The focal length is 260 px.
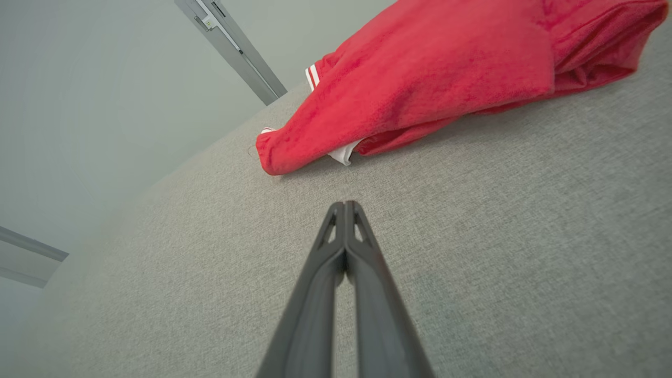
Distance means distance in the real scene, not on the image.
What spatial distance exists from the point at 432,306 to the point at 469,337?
0.021 metres

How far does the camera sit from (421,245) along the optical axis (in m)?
0.152

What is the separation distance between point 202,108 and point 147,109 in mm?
138

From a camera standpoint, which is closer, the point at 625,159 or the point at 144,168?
the point at 625,159

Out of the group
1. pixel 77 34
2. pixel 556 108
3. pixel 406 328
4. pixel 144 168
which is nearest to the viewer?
pixel 406 328

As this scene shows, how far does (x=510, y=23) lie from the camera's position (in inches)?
5.54

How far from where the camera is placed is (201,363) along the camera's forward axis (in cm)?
17.7

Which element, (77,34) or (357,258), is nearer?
(357,258)

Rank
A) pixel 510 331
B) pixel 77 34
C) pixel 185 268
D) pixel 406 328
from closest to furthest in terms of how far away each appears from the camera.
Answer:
pixel 406 328
pixel 510 331
pixel 185 268
pixel 77 34

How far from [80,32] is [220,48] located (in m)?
0.292

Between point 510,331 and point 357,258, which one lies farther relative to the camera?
point 510,331

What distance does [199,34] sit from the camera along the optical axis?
57.4cm

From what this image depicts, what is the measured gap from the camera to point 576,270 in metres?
0.116

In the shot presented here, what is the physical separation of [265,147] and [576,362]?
9.13 inches

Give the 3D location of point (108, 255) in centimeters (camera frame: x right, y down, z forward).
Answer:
(-32.2, 9.9, 35.8)

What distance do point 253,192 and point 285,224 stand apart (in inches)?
2.52

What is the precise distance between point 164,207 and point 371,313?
0.367 m

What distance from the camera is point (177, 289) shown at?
22.9 centimetres

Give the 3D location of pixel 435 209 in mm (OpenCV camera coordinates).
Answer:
(62, 14, 160)

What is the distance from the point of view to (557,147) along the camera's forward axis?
0.477 ft

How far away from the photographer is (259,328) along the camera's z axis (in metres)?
0.170

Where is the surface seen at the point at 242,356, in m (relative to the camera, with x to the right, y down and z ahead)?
(-0.060, 0.111, 0.166)

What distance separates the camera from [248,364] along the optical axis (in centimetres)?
16.2
